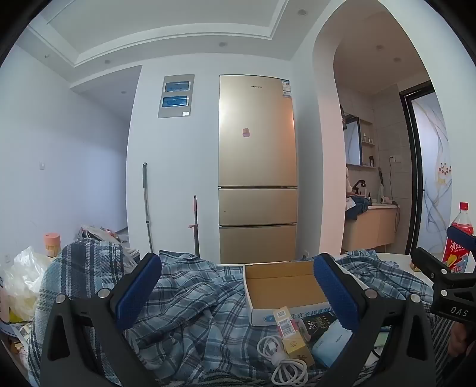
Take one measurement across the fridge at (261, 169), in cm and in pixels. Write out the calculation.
Real size ≈ 51.8 cm
Endpoints: (219, 169), (296, 169)
Apparent size = 296 − 219 = 77 px
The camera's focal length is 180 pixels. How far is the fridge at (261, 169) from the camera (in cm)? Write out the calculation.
Distance from the camera = focal length × real size ÷ apparent size = 180 × 51.8 ÷ 77 = 121.1 cm
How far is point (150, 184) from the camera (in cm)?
159.0
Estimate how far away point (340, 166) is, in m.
1.299
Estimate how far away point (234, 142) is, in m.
1.135
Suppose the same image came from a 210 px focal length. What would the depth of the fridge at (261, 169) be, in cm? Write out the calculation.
Distance from the camera = focal length × real size ÷ apparent size = 210 × 51.8 ÷ 77 = 141.3 cm
